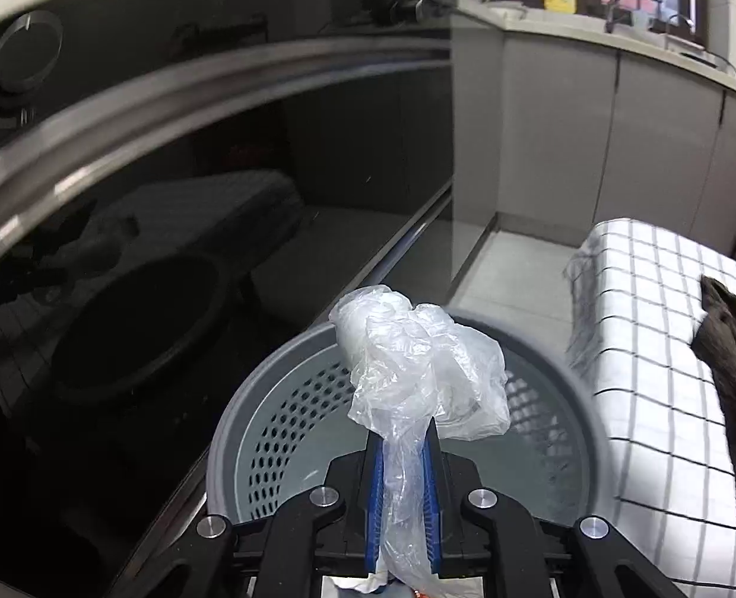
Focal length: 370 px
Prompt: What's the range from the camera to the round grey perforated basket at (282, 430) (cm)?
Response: 28.8 centimeters

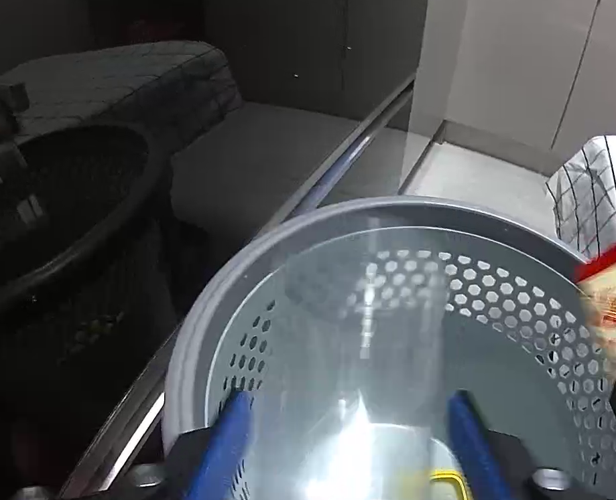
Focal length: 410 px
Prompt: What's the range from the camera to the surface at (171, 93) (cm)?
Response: 20.6 centimeters

